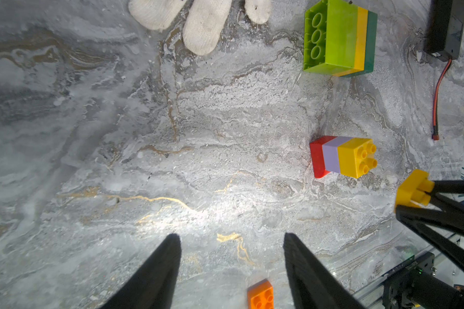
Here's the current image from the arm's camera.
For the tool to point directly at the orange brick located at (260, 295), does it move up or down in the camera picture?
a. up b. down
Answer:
b
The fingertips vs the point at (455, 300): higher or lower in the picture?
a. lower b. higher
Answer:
b
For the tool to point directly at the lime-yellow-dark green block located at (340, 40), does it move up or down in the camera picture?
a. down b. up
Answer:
b
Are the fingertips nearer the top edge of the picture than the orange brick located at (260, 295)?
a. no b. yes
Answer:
b
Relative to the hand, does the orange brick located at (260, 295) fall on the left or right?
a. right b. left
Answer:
a
